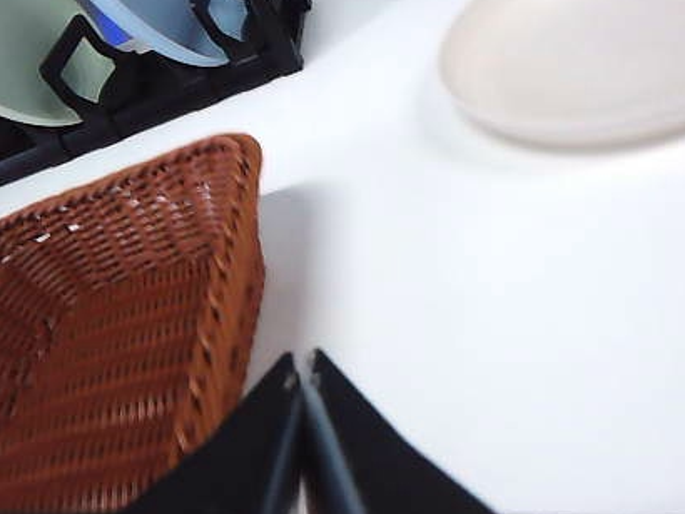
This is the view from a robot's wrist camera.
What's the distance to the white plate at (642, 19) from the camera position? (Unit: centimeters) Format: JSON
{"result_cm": 43}
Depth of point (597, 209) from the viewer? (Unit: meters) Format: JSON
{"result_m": 0.35}
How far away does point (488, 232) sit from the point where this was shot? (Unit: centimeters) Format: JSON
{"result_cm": 37}
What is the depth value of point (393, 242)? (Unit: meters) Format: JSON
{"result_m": 0.39}
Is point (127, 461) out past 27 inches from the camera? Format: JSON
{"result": false}
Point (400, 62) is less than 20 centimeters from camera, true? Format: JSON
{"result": false}
